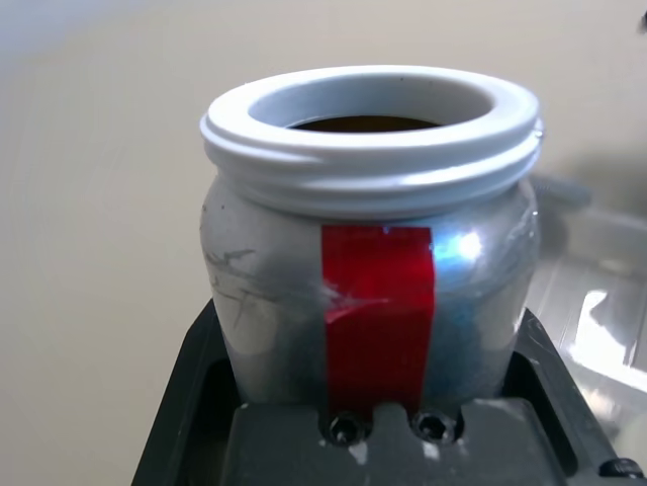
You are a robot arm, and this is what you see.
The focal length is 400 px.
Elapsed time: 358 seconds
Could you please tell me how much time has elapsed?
The elapsed time is 358 seconds.
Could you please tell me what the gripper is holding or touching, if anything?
A silvery container with a white rim
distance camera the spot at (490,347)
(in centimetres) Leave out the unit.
6.6
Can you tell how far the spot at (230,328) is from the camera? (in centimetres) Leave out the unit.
6.9
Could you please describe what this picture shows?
A silvery, open-topped container with a white rim and a red vertical stripe sits at a black gripper, in front of a plain beige surface with a clear, shiny object off to the right.
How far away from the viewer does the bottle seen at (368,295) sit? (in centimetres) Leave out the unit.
5.7
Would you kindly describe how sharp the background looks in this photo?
The background looks soft and blurry.
